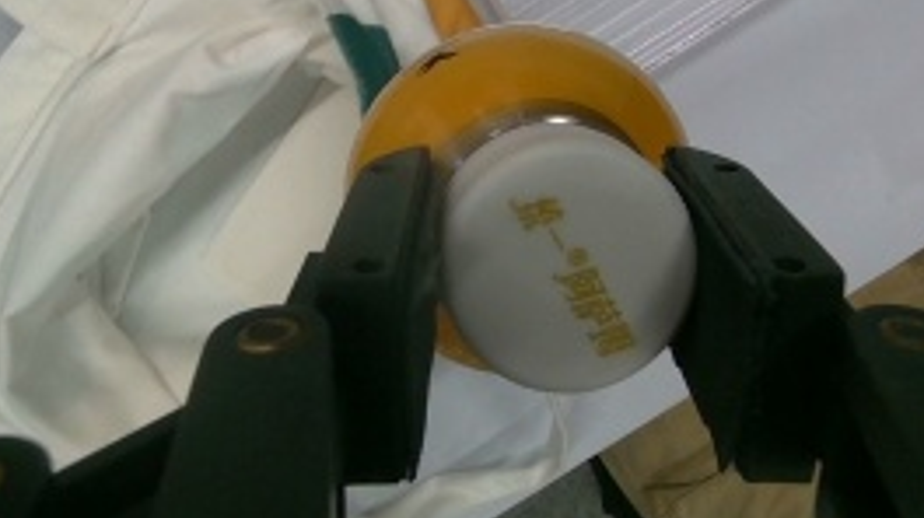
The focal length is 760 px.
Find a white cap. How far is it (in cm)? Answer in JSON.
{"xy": [565, 215], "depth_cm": 8.8}
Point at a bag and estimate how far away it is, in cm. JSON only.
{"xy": [134, 197], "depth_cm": 32.2}
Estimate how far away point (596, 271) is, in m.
0.089
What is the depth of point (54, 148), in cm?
33.8
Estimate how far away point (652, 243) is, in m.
0.089
